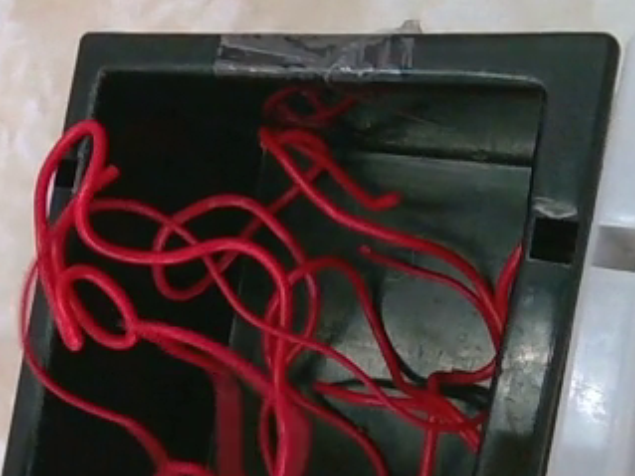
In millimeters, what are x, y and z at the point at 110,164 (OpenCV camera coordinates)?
(-50, -18, 186)

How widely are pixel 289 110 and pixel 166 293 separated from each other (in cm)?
6.2

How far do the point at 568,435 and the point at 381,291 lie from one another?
0.332ft

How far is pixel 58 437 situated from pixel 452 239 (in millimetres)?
116

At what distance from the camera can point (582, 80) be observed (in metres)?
0.135

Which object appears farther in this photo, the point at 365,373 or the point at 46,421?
the point at 365,373

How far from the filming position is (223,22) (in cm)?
26.4

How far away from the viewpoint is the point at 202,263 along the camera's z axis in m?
0.223

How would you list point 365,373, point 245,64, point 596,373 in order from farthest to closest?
point 365,373, point 245,64, point 596,373

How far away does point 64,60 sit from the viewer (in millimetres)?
296

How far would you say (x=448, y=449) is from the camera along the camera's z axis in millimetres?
209

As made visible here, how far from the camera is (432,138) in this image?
20.1 cm

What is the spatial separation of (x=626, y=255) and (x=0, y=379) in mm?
244

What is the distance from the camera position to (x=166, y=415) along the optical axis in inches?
8.80

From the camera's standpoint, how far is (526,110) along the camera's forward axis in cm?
15.3

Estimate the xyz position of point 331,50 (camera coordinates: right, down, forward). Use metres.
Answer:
(0.002, -0.037, 0.155)

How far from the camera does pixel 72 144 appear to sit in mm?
180

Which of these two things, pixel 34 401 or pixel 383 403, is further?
pixel 383 403

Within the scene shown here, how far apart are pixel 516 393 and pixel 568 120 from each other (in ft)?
0.150

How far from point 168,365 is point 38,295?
50 mm

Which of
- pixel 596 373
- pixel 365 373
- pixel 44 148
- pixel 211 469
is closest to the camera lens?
pixel 596 373

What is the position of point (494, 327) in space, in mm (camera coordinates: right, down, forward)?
(45, 23, 208)

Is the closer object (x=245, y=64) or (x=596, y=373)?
(x=596, y=373)
